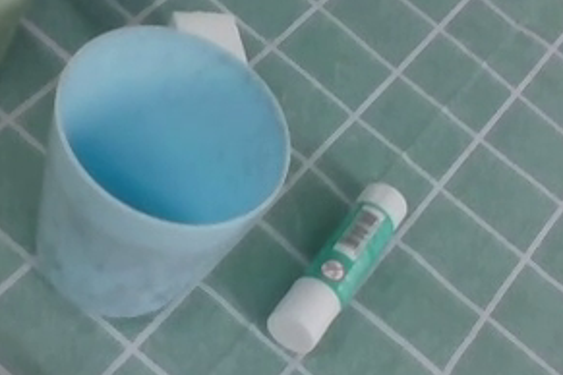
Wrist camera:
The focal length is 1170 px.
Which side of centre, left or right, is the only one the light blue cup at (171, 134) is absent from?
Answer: right
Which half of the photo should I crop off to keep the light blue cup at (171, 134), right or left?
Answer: right
